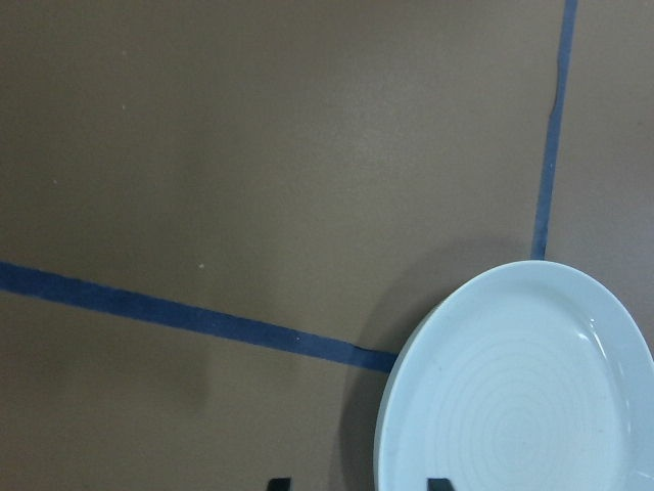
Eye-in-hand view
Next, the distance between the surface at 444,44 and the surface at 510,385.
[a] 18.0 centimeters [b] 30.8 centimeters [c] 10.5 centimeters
a
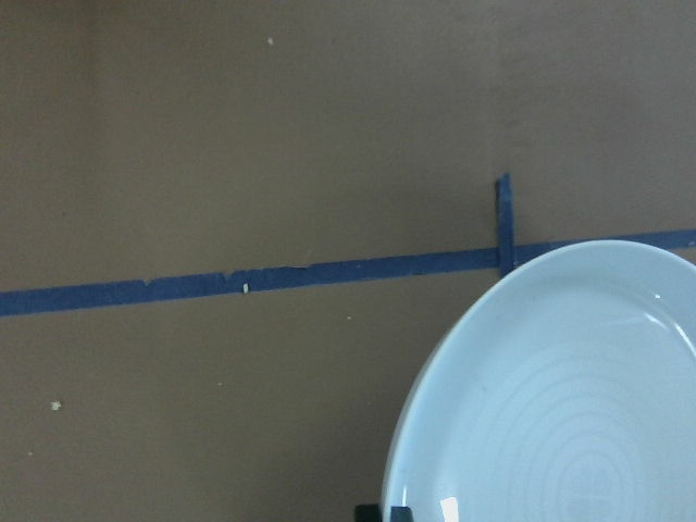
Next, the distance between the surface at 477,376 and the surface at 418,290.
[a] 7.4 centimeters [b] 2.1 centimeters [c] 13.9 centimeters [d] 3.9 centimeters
a
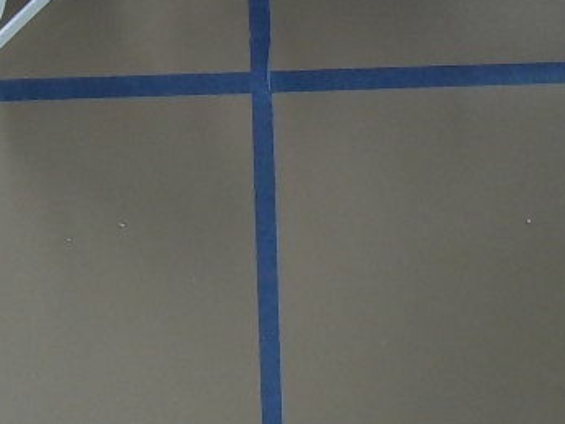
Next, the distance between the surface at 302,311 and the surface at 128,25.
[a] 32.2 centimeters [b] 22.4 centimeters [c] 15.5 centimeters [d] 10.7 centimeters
c
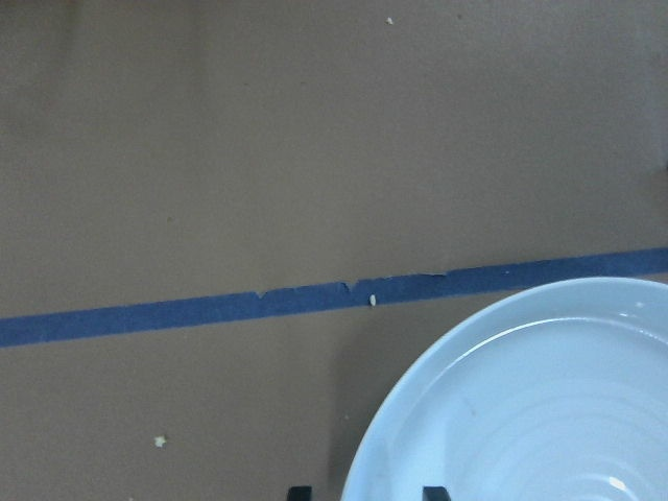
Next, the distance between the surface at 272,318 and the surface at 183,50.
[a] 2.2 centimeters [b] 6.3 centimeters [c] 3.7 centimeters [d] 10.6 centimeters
d
